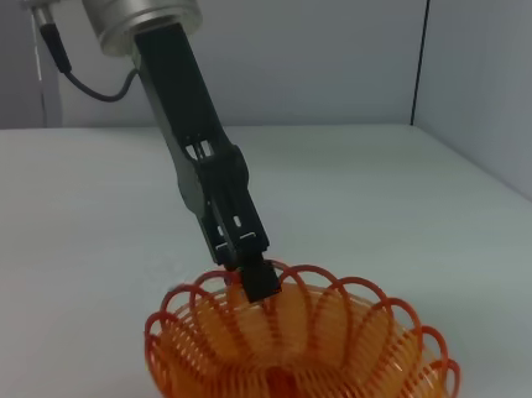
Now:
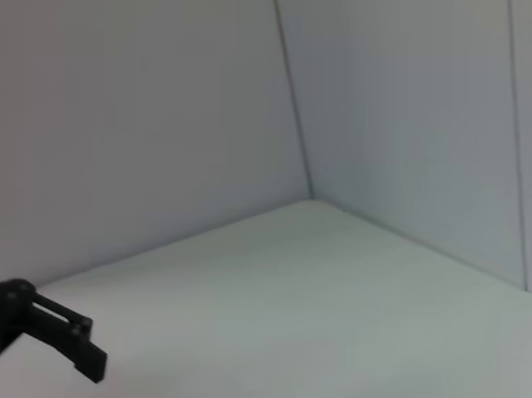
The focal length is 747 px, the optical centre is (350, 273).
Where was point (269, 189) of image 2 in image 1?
[367, 107]
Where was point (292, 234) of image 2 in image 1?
[382, 154]
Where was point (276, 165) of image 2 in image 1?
[381, 83]
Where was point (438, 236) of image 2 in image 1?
out of view
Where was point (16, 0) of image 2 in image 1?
out of view
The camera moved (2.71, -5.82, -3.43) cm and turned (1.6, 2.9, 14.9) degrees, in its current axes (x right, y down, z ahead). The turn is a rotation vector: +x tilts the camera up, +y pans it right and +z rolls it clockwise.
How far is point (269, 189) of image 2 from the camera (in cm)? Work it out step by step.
Match in image 1: (367, 107)
Lens distortion: small
With the camera's turn undone = (367, 107) rotated by (-1.6, -2.9, -14.9) degrees = (289, 134)
Shift in y = 134 - 189 = -55 px
Pixels from centre = 134 - 273 = -139 px
Depth = (focal length * move down - pixels from centre * move ahead) / shift = (747 * (-5.82) - (-139) * (-3.43)) / (-55) = (-4347.54 - 476.77) / (-55) = -4824.31 / (-55) = 87.7 cm
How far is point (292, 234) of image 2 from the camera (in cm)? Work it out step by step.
Match in image 1: (382, 154)
Lens distortion: small
With the camera's turn undone = (382, 154) rotated by (-1.6, -2.9, -14.9) degrees = (316, 176)
Shift in y = 176 - 234 = -58 px
Pixels from centre = 176 - 273 = -97 px
Depth = (focal length * move down - pixels from centre * move ahead) / shift = (747 * (-5.82) - (-97) * (-3.43)) / (-58) = (-4347.54 - 332.71) / (-58) = -4680.25 / (-58) = 80.7 cm
